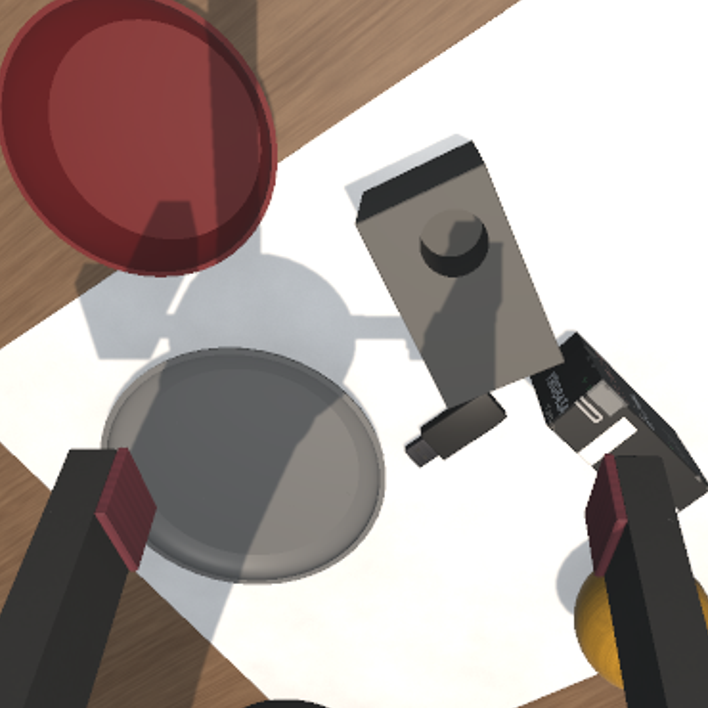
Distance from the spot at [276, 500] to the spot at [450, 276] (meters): 0.160 metres
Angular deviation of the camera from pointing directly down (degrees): 25 deg
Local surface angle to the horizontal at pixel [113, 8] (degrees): 67 deg
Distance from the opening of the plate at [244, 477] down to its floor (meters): 0.007 metres
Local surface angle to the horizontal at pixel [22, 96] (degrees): 69 deg
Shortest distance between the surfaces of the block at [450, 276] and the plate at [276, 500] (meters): 0.043 metres
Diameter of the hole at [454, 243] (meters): 0.024 metres
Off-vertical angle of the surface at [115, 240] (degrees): 23 deg
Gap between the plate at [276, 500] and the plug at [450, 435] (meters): 0.010 metres
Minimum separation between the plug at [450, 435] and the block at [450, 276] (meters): 0.022 metres
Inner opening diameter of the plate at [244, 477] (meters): 0.127 metres
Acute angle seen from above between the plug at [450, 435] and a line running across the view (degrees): 40 deg
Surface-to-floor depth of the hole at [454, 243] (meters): 0.024 metres
